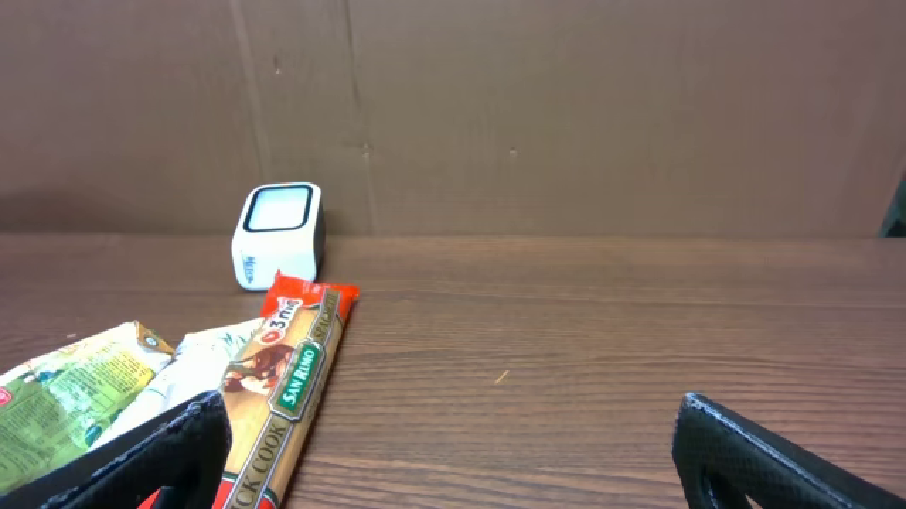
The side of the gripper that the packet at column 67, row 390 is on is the left.
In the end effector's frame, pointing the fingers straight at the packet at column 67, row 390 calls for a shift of 9.3 in left and 4.8 in down.
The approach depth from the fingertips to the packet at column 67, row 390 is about 5.7 in.
